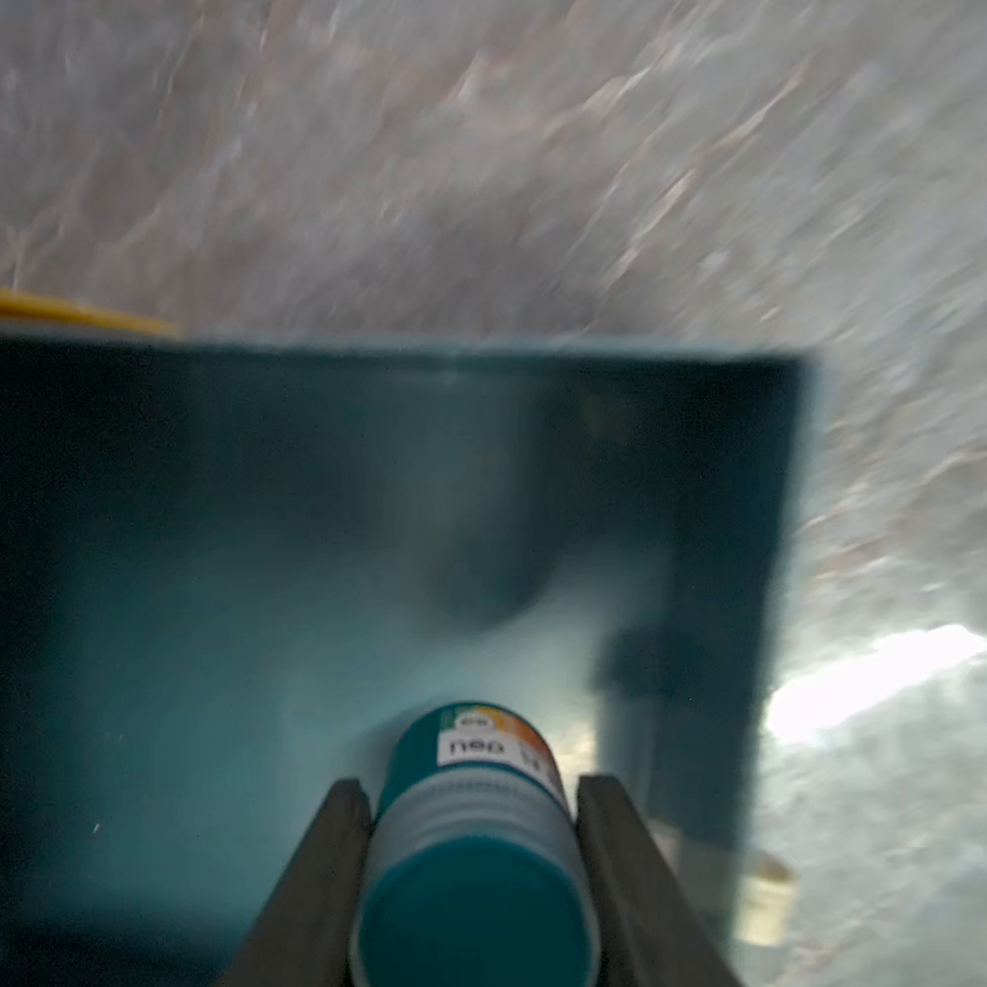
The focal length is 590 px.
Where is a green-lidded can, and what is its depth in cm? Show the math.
Location: (474, 816)
Opposite edges: (368, 854), (578, 854)
Size in the image = 578 - 368 = 210 px
True size ≈ 2.6 cm
Depth = focal length · true size / size in the image = 590 · 2.6 / 210 = 7.3 cm
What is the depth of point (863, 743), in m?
0.139
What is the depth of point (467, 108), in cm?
13.7
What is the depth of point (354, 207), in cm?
14.5
